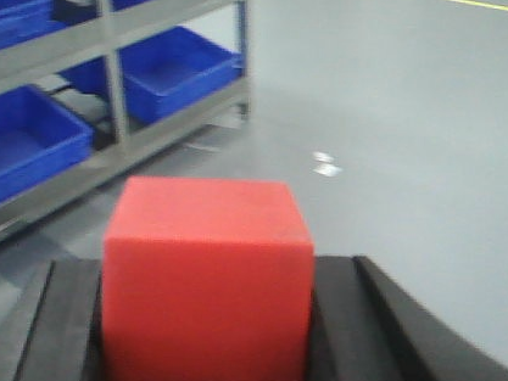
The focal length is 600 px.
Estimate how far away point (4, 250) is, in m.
1.72
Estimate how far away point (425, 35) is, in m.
3.06
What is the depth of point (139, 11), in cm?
169.6
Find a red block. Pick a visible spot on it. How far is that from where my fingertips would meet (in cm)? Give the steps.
Where the fingertips would meet: at (203, 284), depth ≈ 12.0 cm
Red block: at (208, 264), depth ≈ 9.4 cm
Forward = object depth - fingertip depth = 9.4 - 12.0 = -2.6 cm
Right of the fingertips ≈ 0.1 cm
Down from the fingertips ≈ -1.0 cm
Total distance = √(forward² + right² + down²) = √((-2.6)² + 0.1² + (-1.0)²) = 2.8 cm
